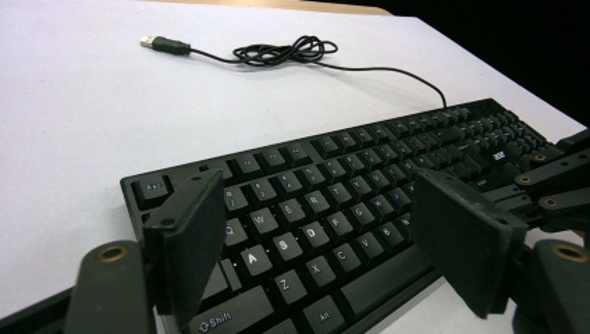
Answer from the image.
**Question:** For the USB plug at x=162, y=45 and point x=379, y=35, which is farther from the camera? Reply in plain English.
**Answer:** When the USB plug at x=162, y=45 and point x=379, y=35 are compared by camera distance, the farther is point x=379, y=35.

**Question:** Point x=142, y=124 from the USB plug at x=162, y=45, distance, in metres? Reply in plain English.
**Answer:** The estimated distance from the USB plug at x=162, y=45 to point x=142, y=124 is 0.111 m.

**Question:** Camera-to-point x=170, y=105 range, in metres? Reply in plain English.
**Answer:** In camera coordinates, point x=170, y=105 has a depth of 0.245 m.

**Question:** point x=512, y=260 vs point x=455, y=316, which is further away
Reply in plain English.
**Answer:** As for point x=512, y=260 and point x=455, y=316, the farther away is point x=455, y=316.

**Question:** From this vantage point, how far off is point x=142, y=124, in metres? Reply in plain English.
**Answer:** Point x=142, y=124 lies at roughly 0.222 m from the camera.

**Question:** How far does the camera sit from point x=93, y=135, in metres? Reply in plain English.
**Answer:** Looking through the camera, point x=93, y=135 is about 0.204 m away.

